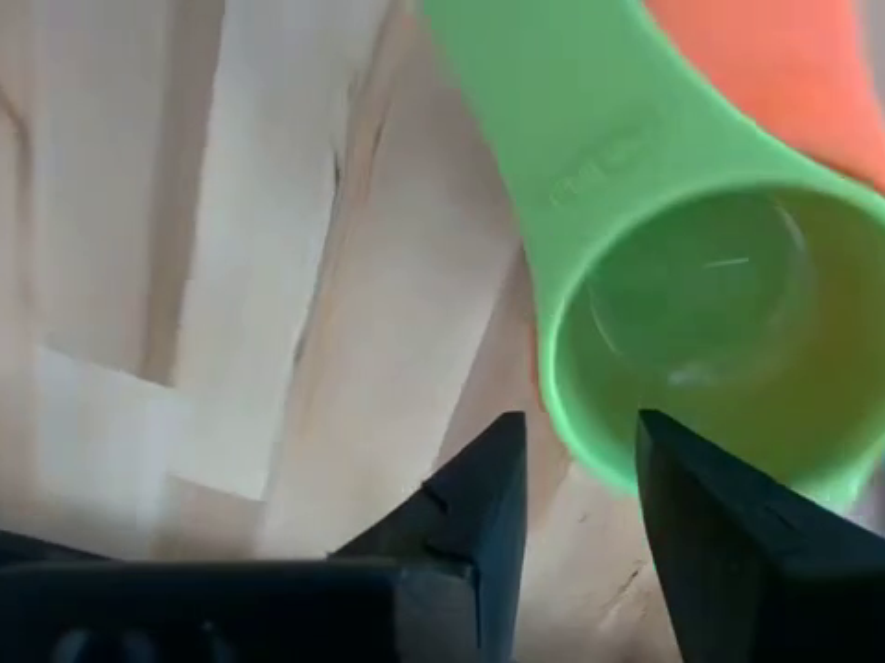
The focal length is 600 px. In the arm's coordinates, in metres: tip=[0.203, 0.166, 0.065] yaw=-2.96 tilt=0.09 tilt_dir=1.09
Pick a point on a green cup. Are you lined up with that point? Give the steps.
Green cup: pixel (740, 315)
Going straight down, the gripper lands at: (583, 336)
Gap right in the image ~ 0.040 m
Gap up in the image ~ 0.003 m
Image right, in the arm's axes = (cos(yaw), sin(yaw)) = (cos(-2.96), sin(-2.96)) = (-0.984, -0.181)
Image up, in the arm's axes = (-sin(yaw), cos(yaw)) = (0.181, -0.984)
Move = gap right * image right + gap up * image up = 0.040 * (-0.984, -0.181) + 0.003 * (0.181, -0.984) = (-0.039, -0.010) m
New position = tip + move = (0.203, 0.166) + (-0.039, -0.010) = (0.164, 0.156) m
Length of the move = sqrt((-0.039)**2 + (-0.010)**2) = 0.040 m
Lined up (within 0.02 m)? 0.040 >= 0.02, so no
